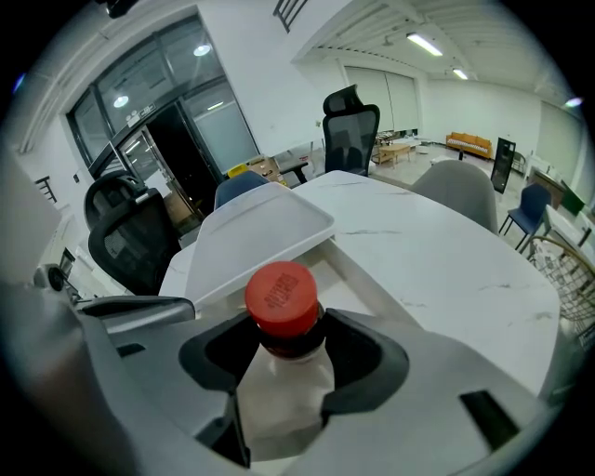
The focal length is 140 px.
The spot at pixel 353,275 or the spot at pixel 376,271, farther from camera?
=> That would be the spot at pixel 376,271.
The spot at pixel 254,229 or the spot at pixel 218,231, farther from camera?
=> That would be the spot at pixel 218,231.
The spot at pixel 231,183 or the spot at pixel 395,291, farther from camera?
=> That would be the spot at pixel 231,183.
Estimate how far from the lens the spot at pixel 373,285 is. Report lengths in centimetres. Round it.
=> 11 centimetres or so.
